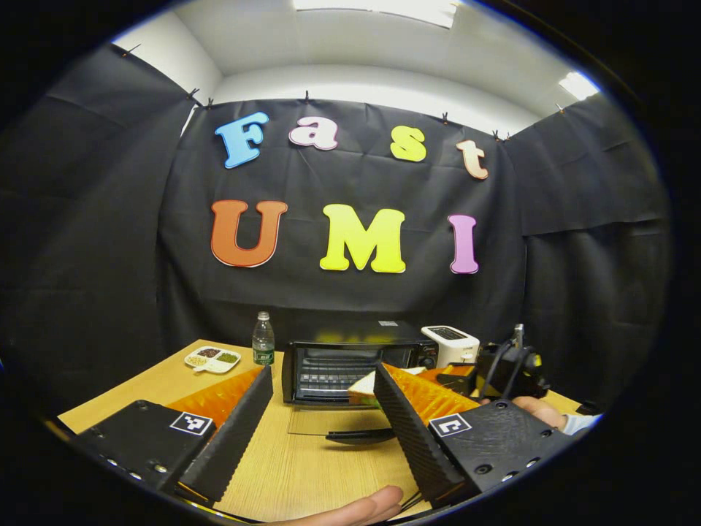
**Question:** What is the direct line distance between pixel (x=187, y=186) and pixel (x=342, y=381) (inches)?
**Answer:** 38.7 in.

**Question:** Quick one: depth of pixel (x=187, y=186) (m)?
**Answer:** 0.747 m.

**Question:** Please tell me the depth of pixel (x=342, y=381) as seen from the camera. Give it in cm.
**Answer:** 48.1 cm.

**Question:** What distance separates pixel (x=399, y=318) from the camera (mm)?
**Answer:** 825 mm.

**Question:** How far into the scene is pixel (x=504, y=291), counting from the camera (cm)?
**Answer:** 88.1 cm.

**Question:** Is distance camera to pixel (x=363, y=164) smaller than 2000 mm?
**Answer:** Yep.

